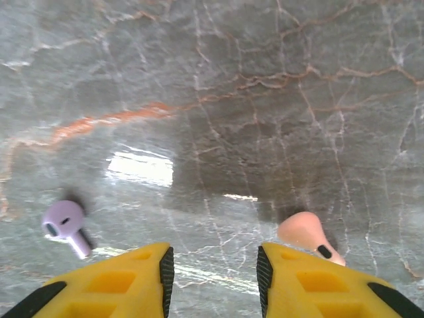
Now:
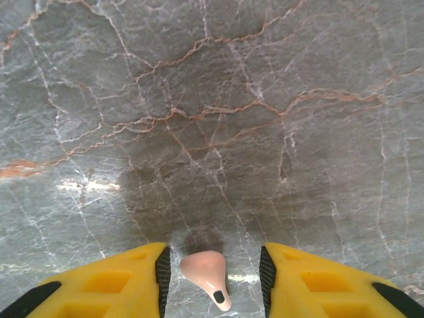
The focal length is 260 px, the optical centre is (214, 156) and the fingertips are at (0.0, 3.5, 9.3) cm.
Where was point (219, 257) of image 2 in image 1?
[316, 222]
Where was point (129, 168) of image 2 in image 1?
[252, 121]
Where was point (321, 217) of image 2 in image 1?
out of view
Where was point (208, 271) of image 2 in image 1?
[306, 232]
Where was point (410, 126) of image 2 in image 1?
out of view
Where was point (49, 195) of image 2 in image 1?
[173, 138]
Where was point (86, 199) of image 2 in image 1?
[205, 146]
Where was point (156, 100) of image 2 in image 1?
[295, 57]
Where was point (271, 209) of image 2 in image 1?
[382, 181]
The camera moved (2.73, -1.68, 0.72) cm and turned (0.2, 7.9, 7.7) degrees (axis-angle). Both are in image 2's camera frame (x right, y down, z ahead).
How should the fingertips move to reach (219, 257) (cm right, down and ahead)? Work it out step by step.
Match in image 1: (316, 222)
Lens distortion: small
Corrected for the turn = (316, 222) rotated by (-0.2, -7.9, -7.7) degrees = (284, 209)
Shift in x = 284 - 219 = 65 px
Pixels from centre = 284 - 214 = 70 px
Depth = (focal length · move right - pixels from centre · move ahead) / shift = (260 · 2.73 - 70 · 0.72) / 65 = (709.8 - 50.4) / 65 = 659.4 / 65 = 10.1 cm
Right of the camera = (x - centre x) · depth / focal length = (219 - 214) · 10.1 / 260 = 0.2 cm
Down from the camera = (y - centre y) · depth / focal length = (257 - 156) · 10.1 / 260 = 3.9 cm
From the fingertips = (right, down, depth) - fingertips = (0.2, 3.9, 10.1) - (0.0, 3.5, 9.3) = (0.2, 0.4, 0.8) cm
If I closed now, would that point be between the fingertips? maybe
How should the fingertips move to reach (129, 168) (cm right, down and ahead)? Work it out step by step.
Match in image 1: (252, 121)
Lens distortion: small
Corrected for the turn = (252, 121) rotated by (-0.2, -7.9, -7.7) degrees = (211, 120)
Shift in x = 211 - 129 = 82 px
Pixels from centre = 211 - 214 = -3 px
Depth = (focal length · move right - pixels from centre · move ahead) / shift = (260 · 2.73 - (-3) · 0.72) / 82 = (709.8 - (-2.16)) / 82 = 711.96 / 82 = 8.7 cm
Right of the camera = (x - centre x) · depth / focal length = (129 - 214) · 8.7 / 260 = -2.8 cm
Down from the camera = (y - centre y) · depth / focal length = (168 - 156) · 8.7 / 260 = 0.4 cm
From the fingertips = (right, down, depth) - fingertips = (-2.8, 0.4, 8.7) - (0.0, 3.5, 9.3) = (-2.8, -3.1, -0.6) cm
If I closed now, would that point be between the fingertips? no
